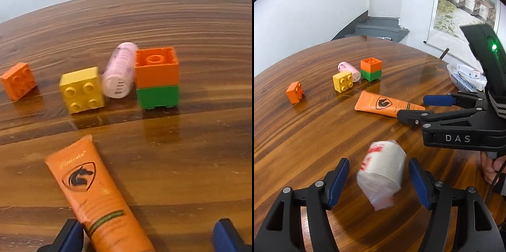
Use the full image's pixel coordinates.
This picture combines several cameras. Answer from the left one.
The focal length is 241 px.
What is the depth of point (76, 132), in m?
0.187
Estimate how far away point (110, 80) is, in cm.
19.2
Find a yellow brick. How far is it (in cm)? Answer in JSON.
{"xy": [82, 90], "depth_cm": 18.5}
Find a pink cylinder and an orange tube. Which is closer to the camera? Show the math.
Pink cylinder: at (119, 76), depth ≈ 18.8 cm
Orange tube: at (99, 203), depth ≈ 12.0 cm
Compare the depths: 12.0 < 18.8
Answer: orange tube
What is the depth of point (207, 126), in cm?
17.6
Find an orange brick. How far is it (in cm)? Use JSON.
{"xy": [18, 81], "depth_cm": 22.2}
